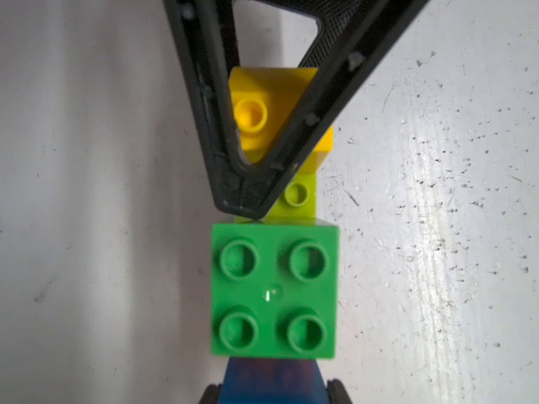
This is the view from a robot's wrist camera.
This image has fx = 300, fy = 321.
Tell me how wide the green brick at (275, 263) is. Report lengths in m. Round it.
0.03

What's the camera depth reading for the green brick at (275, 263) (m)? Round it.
0.08

